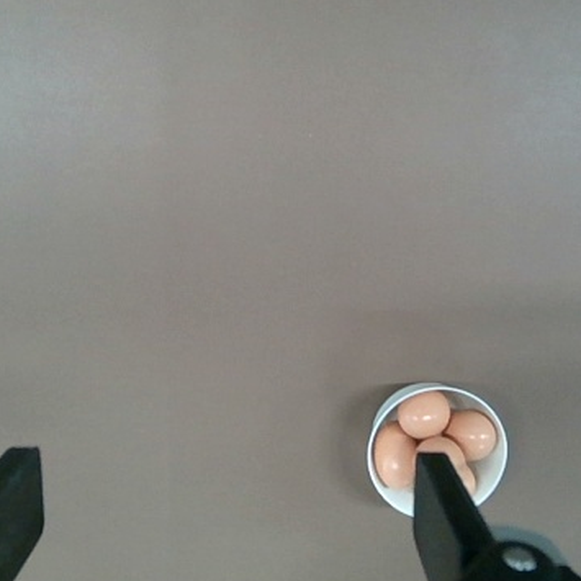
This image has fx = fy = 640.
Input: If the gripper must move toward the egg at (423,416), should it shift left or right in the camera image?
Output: right
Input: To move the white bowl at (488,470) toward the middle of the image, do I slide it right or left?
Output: left
